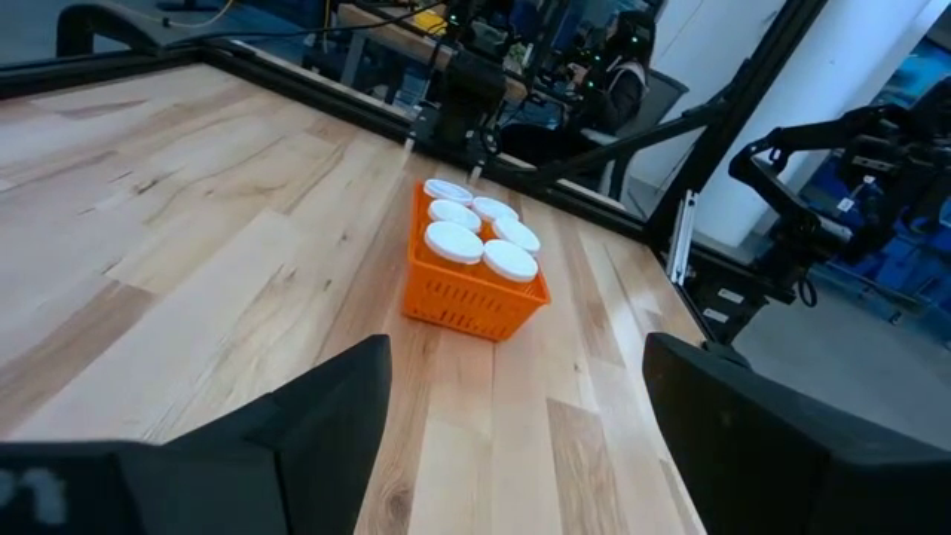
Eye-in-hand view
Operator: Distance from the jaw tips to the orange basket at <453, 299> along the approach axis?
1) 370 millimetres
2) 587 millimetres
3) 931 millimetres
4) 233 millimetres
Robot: 4
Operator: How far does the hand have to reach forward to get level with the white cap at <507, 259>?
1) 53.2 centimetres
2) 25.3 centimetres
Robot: 2
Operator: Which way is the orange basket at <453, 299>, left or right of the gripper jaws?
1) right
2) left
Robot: 2
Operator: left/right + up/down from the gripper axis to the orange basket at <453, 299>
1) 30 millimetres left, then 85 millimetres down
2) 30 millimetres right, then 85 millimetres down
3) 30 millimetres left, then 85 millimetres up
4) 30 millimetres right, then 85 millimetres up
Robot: 1
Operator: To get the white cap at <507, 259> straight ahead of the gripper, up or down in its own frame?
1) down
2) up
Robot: 1
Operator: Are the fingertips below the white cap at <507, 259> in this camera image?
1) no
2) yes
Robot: 2
